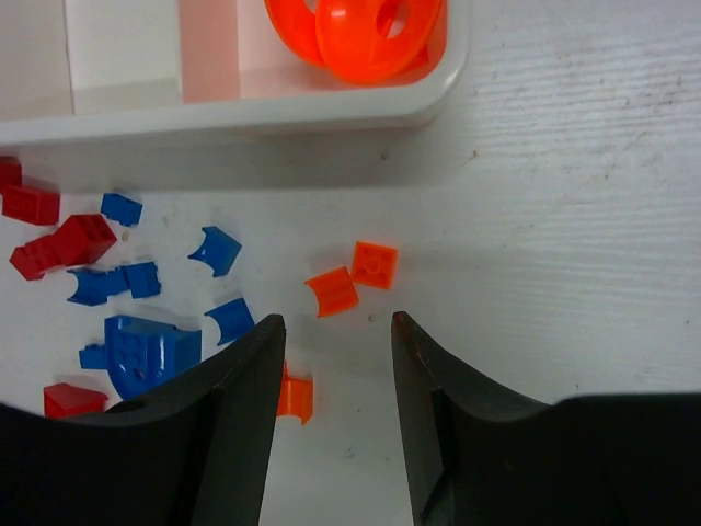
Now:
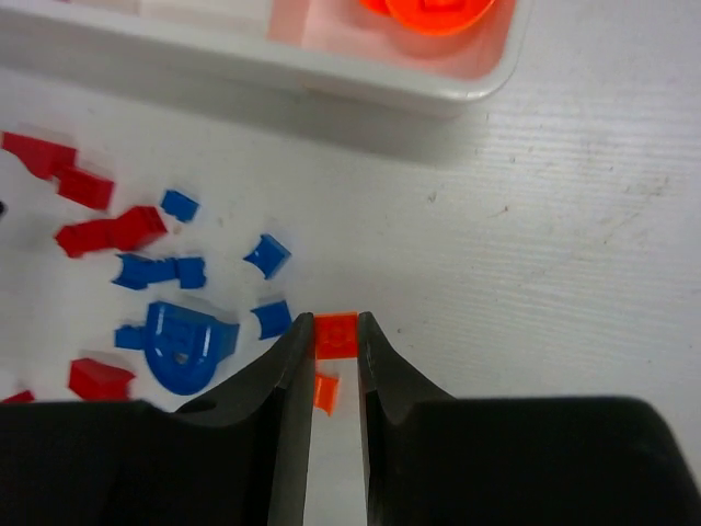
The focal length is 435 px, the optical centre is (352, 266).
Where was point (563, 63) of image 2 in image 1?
out of view
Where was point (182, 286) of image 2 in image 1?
[134, 296]
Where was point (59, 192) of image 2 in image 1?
[4, 212]
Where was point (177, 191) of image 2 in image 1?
[117, 193]
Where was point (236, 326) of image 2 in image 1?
[197, 332]
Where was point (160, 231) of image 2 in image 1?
[108, 240]
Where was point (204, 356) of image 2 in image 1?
[161, 369]
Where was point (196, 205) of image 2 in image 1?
[139, 206]
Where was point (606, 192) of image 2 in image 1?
[598, 112]
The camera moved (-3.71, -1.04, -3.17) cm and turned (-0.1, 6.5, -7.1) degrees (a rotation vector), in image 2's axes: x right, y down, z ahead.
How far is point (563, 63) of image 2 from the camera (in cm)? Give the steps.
Same point in image 1: out of view, so can't triangulate
Depth ≈ 18.1 cm
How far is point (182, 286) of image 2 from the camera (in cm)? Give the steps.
Same point in image 1: (134, 296)
Lens distortion: small
Without the rotation = (134, 296) rotated by (0.1, -6.5, 7.1) degrees = (66, 265)
Shift in x = 66 - 182 = -116 px
Pixels from centre = 66 - 352 = -286 px
Depth = (focal length × move right - pixels from centre × move ahead) / shift = (435 × (-3.71) - (-286) × (-3.17)) / (-116) = (-1613.85 - 906.62) / (-116) = -2520.47 / (-116) = 21.7 cm
